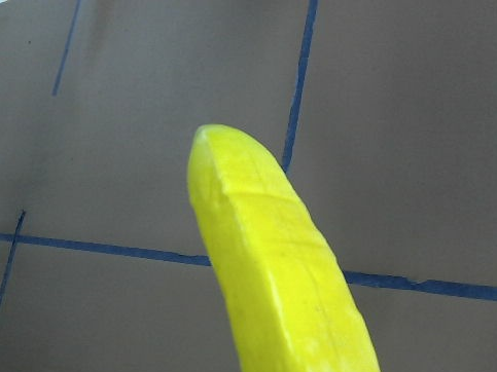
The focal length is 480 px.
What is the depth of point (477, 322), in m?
0.332
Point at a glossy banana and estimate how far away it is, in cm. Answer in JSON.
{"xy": [307, 357], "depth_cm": 12.0}
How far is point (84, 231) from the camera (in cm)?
56.6
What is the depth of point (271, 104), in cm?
46.7
